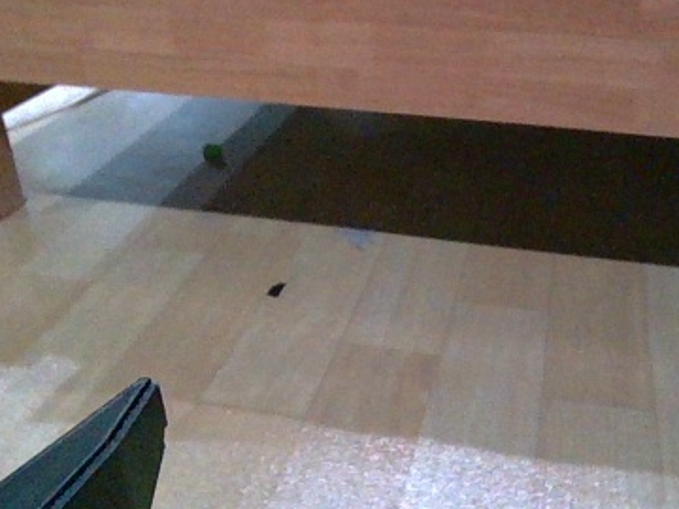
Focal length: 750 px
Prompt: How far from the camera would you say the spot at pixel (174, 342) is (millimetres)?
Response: around 986 millimetres

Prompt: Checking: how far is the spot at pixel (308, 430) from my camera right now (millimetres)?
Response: around 840 millimetres

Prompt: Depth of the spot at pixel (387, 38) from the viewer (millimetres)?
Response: around 898 millimetres

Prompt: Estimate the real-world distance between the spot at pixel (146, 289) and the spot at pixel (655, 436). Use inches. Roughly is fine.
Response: around 27 inches

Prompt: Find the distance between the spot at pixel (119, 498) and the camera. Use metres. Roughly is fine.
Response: around 0.09 metres

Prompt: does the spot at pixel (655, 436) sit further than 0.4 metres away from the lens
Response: yes

